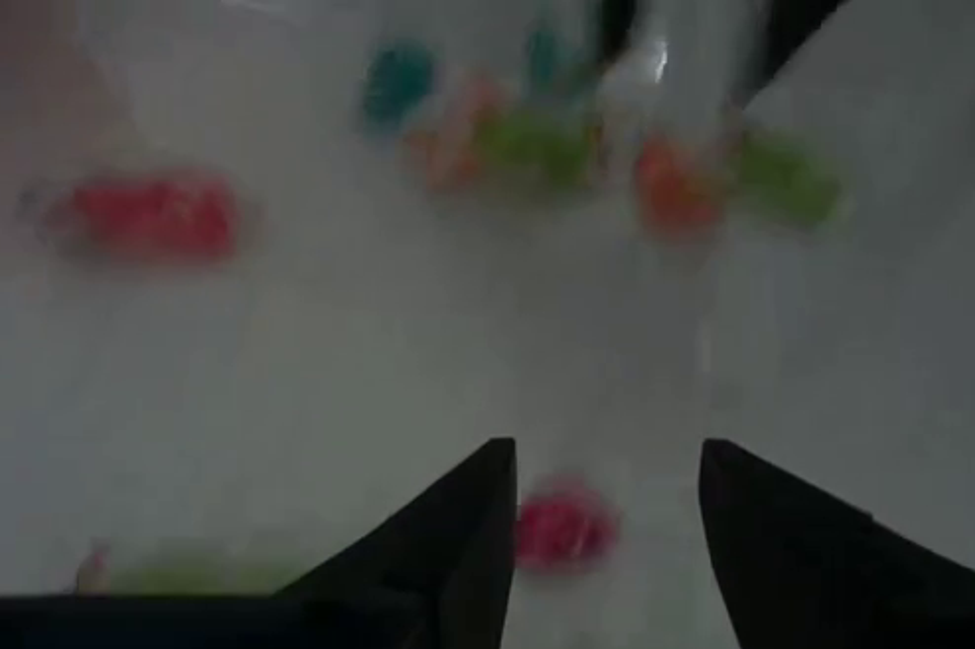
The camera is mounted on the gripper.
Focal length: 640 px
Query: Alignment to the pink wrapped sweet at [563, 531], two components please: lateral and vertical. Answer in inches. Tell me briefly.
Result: Slide 0.3 inches left and 1.7 inches down.
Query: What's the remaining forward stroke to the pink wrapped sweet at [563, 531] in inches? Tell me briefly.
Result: 1.8 inches from the fingertips.
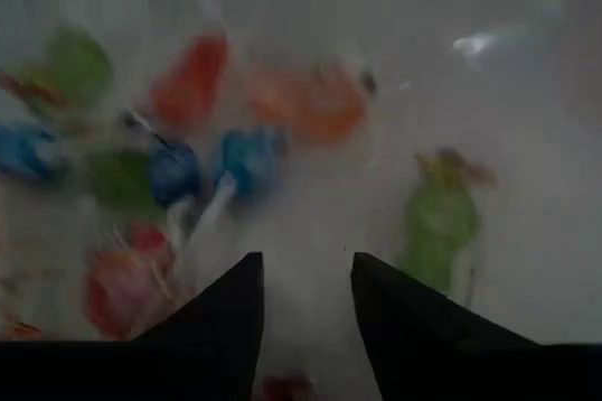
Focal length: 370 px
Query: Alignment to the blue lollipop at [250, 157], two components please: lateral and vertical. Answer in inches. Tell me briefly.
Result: Slide 0.8 inches left and 1.0 inches up.
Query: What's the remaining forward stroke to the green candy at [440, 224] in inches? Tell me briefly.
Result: 0.7 inches from the fingertips.
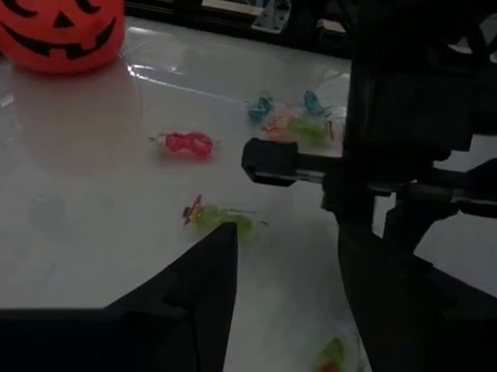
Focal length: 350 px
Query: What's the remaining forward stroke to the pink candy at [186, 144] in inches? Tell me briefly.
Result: 9.1 inches from the fingertips.
